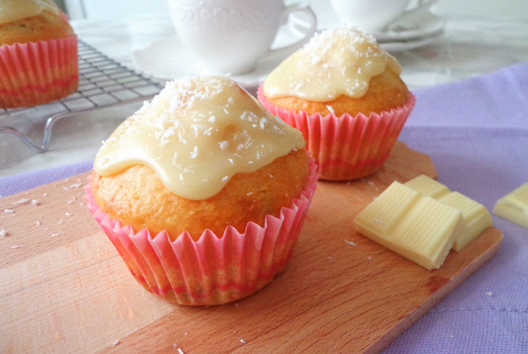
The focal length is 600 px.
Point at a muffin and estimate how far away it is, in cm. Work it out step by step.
Position in the image: (203, 192)
Edge pixels: (194, 304), (212, 78)
Span in pixels = sqrt((212 - 194)**2 + (304 - 78)**2) = 227 px
Actual span ~ 6.9 cm
Depth = focal length * actual span / span in pixels = 600 * 6.9 / 227 = 18.2 cm
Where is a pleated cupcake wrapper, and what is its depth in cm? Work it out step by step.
Position in the image: (210, 253)
Edge pixels: (125, 262), (296, 242)
Span in pixels = sqrt((296 - 125)**2 + (262 - 242)**2) = 172 px
Actual span ~ 5.3 cm
Depth = focal length * actual span / span in pixels = 600 * 5.3 / 172 = 18.5 cm
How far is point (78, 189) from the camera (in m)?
0.249
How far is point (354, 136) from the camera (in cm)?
25.0
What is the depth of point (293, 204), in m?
0.187
